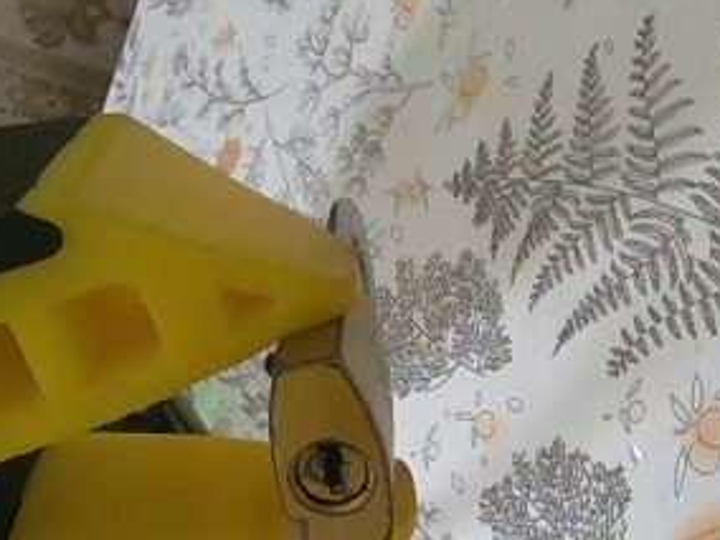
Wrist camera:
Question: Please tell me the depth of the spot at pixel (668, 305) as seen from the camera.
Answer: 281 mm

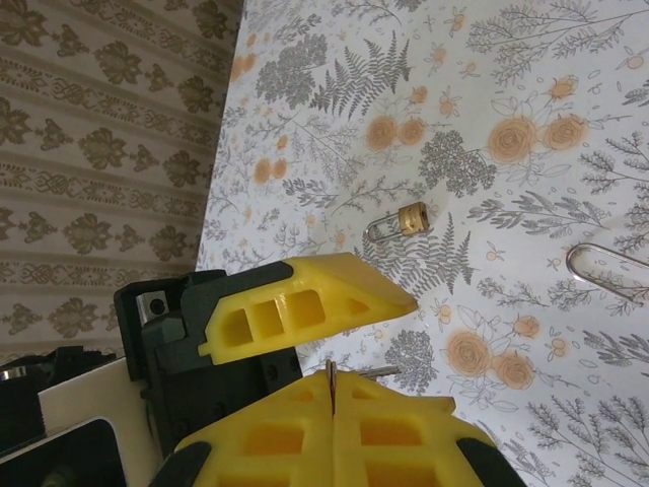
Question: Please tell me the depth of the spot at pixel (29, 196) as seen from the camera.
Answer: 582 mm

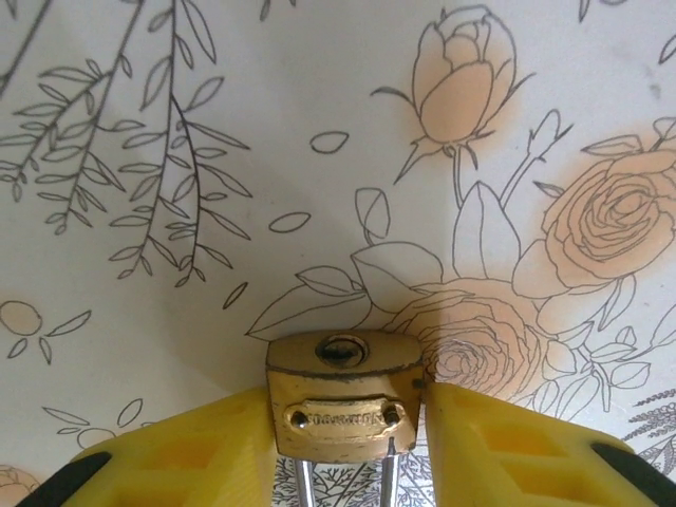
Question: Please tell me the depth of the spot at pixel (465, 131) as seen from the camera.
Answer: 66 mm

